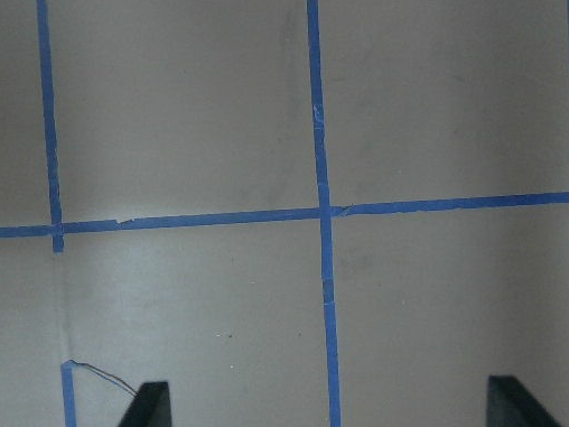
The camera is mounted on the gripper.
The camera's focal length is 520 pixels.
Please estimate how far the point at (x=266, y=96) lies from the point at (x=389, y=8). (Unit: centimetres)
~13.7 centimetres
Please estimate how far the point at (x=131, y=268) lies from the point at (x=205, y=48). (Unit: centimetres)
~21.1 centimetres
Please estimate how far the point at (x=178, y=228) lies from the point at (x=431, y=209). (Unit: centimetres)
~23.3 centimetres
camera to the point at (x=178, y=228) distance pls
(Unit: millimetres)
Approximately 479 millimetres.
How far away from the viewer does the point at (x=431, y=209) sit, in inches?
18.9 inches.
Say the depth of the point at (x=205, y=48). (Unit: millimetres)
Looks like 468 millimetres.
